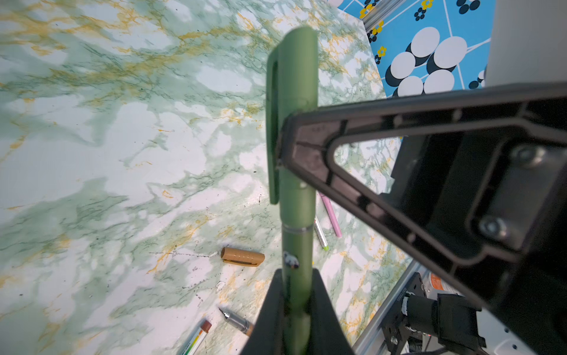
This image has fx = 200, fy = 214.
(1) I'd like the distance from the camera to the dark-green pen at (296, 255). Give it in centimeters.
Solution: Roughly 6.8 cm from the viewpoint.
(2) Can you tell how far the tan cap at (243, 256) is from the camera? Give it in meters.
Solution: The depth is 0.252 m.
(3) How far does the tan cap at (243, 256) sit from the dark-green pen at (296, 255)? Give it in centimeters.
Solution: The distance is about 21.1 cm.
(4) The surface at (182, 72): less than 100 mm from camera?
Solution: no
